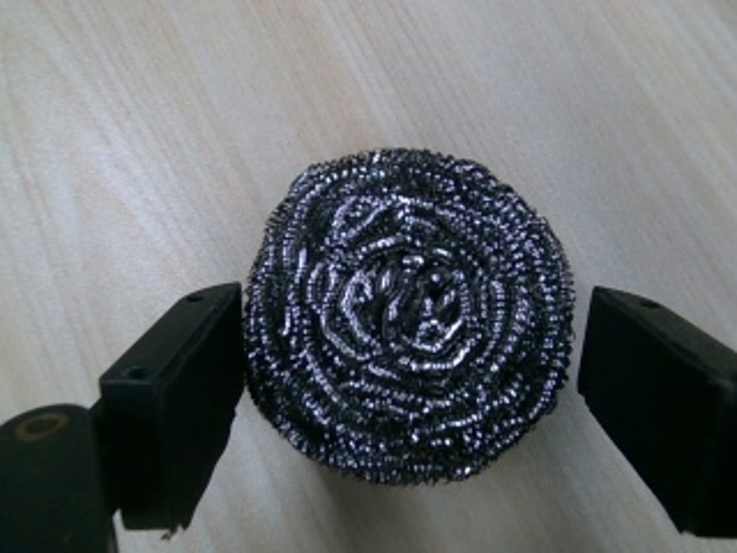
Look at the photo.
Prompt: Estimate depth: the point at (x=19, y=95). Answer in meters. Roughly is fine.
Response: 0.12

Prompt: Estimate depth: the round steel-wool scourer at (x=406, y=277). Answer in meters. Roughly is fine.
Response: 0.08

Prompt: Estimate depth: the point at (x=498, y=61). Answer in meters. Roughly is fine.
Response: 0.12

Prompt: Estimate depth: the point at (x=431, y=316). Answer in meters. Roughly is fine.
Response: 0.08

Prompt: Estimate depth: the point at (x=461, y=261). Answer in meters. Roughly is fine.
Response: 0.08

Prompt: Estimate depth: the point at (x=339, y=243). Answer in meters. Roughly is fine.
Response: 0.08

